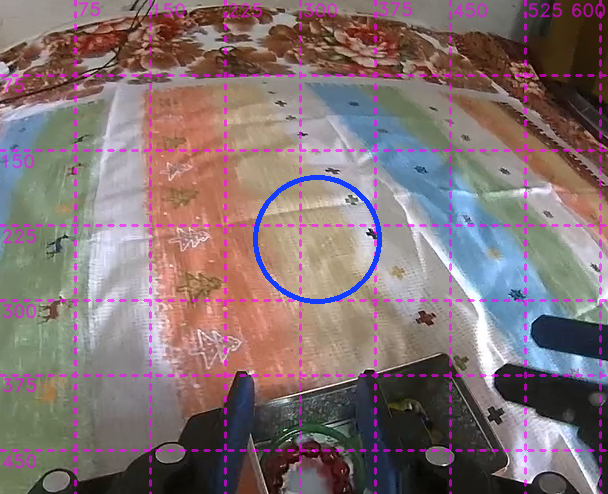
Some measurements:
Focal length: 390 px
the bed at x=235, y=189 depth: 44.7cm
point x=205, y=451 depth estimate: 7.5cm
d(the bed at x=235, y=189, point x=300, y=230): 10.1cm
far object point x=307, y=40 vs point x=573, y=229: Point x=307, y=40
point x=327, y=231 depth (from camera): 40.9cm
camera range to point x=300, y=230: 40.6cm
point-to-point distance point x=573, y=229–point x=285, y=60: 67.9cm
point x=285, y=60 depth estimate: 80.6cm
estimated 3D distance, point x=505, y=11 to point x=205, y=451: 152.7cm
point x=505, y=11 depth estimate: 105.5cm
